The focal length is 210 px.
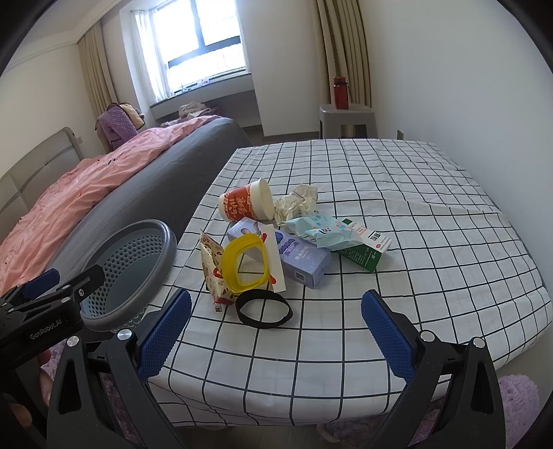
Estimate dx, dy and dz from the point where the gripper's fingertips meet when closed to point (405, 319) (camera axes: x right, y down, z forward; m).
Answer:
(0.054, 0.001, -0.055)

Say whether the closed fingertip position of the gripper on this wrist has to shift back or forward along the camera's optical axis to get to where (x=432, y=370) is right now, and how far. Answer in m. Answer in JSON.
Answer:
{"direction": "back", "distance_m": 0.087}

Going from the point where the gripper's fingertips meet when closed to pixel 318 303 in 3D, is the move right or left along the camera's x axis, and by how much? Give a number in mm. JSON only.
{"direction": "right", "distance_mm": 48}

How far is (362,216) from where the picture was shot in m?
0.336

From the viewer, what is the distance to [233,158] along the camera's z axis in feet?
1.905

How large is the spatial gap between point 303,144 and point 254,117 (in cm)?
199.3

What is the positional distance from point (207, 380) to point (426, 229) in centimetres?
37.6

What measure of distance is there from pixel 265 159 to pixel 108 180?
0.566 metres

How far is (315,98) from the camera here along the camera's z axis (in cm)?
166.9

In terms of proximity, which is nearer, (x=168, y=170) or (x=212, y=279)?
(x=212, y=279)

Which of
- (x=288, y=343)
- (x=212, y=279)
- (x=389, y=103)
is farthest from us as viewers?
(x=389, y=103)

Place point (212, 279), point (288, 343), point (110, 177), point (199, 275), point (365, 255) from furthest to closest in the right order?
1. point (110, 177)
2. point (199, 275)
3. point (365, 255)
4. point (212, 279)
5. point (288, 343)

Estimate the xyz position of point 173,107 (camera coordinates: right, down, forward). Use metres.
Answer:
(-1.260, -1.502, 2.040)

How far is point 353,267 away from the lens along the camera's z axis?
265 millimetres

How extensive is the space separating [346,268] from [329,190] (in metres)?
0.190

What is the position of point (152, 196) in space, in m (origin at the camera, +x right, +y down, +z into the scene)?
(-0.395, -0.112, 0.589)

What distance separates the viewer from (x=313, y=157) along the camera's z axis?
0.541m

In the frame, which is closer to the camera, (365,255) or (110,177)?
(365,255)

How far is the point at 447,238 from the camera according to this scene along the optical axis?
0.868 feet

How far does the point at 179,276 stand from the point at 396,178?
471 millimetres

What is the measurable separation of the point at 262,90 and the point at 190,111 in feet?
2.828

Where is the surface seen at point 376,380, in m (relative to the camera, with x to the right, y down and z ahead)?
(0.097, 0.145, 0.151)

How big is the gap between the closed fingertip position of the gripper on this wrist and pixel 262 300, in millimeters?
133

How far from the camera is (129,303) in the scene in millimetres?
237

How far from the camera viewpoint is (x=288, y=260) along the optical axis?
0.833 ft

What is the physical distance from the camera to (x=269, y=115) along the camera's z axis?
1.877 m
